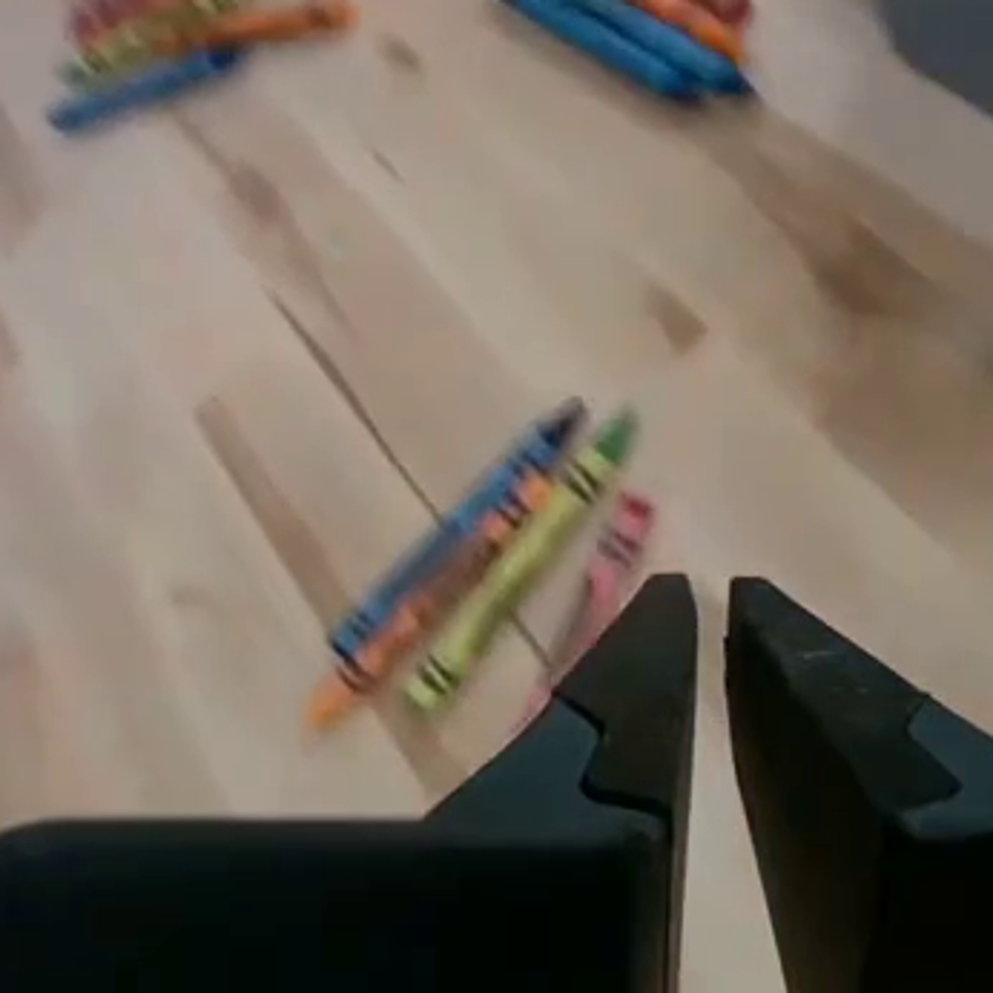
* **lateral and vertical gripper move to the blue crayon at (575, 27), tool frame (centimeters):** left: 2.9 / up: 8.1
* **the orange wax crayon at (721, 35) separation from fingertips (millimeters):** 195
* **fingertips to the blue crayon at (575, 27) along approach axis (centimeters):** 20.1
